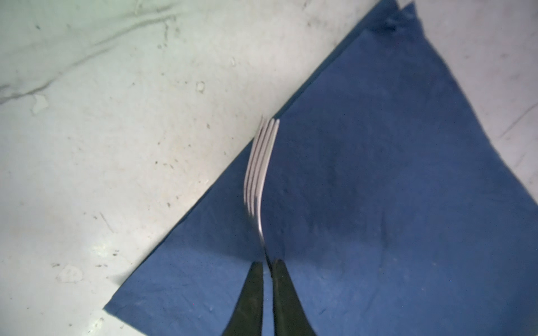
1. Is the arm lined up on the fork at (x=261, y=174), give or take 18 millimetres?
no
2. Compute the distance along the gripper's forward axis from the finger tips to the fork at (x=261, y=174). In mm, please.
18 millimetres
